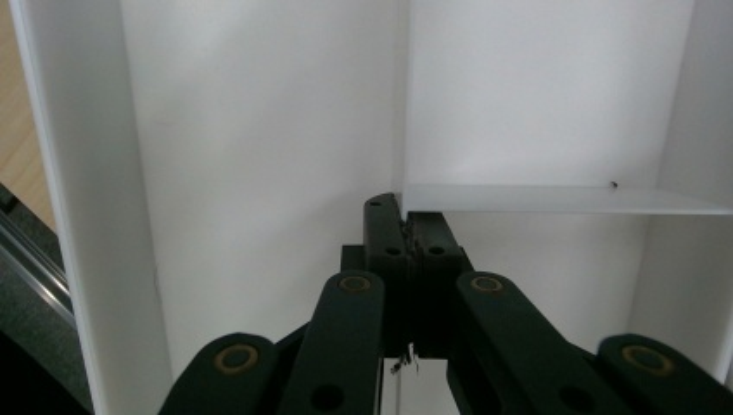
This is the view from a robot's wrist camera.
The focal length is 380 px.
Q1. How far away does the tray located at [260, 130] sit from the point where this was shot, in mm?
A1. 142 mm

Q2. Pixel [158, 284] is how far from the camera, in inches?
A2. 6.4 in

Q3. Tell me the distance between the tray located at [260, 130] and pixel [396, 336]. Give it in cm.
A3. 9.5 cm

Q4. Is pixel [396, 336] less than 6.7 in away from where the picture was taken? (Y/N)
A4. Y

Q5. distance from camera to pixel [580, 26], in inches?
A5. 5.1 in

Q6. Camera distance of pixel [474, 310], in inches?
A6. 2.6 in

